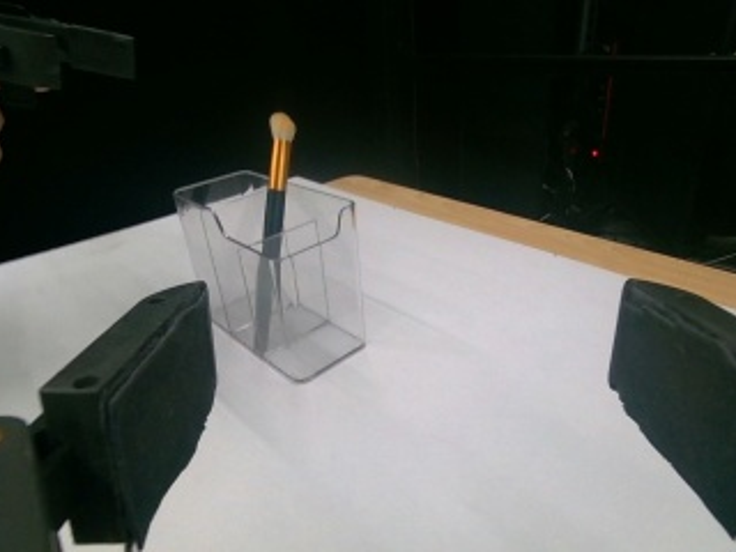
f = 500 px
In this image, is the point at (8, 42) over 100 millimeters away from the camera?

Yes

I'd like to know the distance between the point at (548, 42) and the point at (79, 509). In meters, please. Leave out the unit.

1.600

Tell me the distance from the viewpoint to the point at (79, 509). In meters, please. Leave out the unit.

0.061

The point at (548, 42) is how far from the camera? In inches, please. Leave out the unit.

55.2

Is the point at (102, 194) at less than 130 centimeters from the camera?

Yes

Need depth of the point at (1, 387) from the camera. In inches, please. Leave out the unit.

12.8

